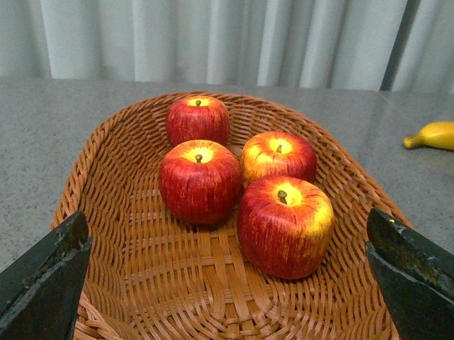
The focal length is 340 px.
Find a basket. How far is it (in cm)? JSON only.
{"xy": [166, 277], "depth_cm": 24.4}
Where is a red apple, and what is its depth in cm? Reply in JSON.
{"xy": [196, 118], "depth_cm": 33.9}
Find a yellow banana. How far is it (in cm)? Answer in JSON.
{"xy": [439, 134], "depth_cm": 44.1}
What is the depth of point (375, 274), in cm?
9.2
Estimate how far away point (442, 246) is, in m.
0.296
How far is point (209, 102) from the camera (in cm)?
36.2
